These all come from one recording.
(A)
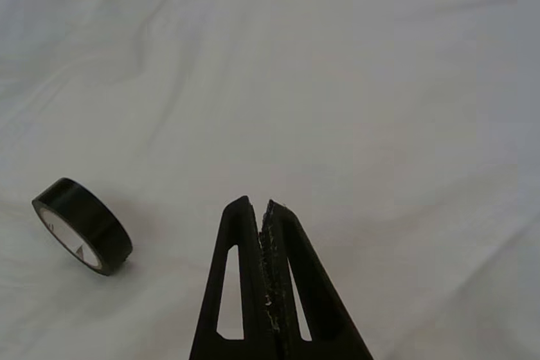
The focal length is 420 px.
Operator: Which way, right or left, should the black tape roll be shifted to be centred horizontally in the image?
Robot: right
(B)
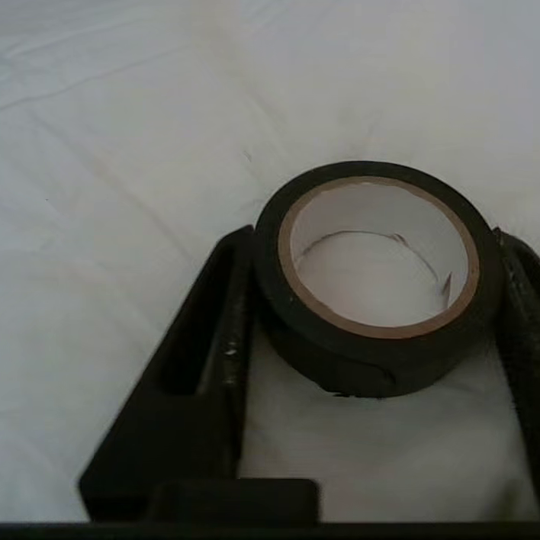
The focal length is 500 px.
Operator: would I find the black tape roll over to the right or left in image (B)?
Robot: right
